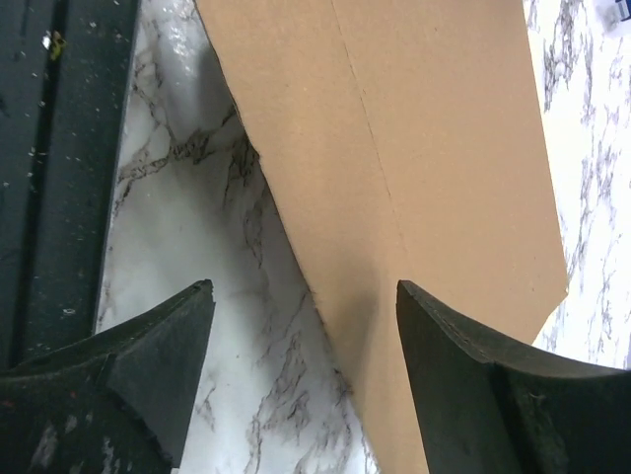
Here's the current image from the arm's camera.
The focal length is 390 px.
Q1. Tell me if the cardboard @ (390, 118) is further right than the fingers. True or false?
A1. True.

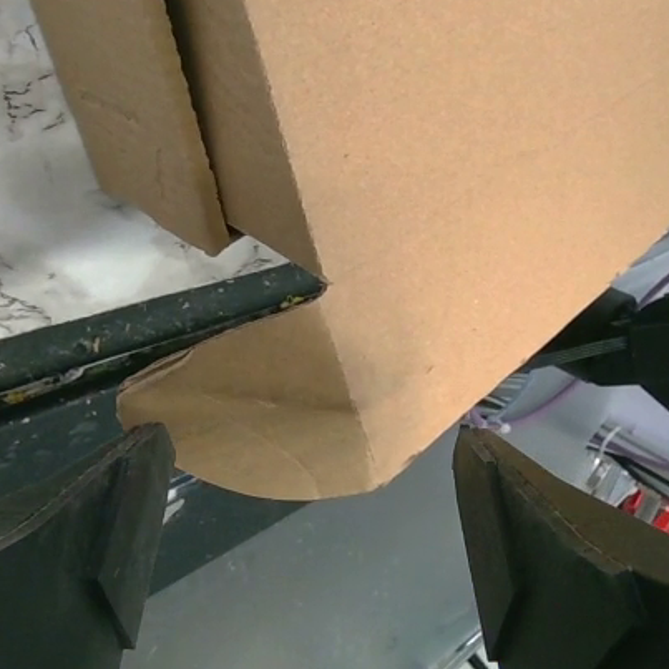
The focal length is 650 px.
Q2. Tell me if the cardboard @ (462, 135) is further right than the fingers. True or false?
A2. True.

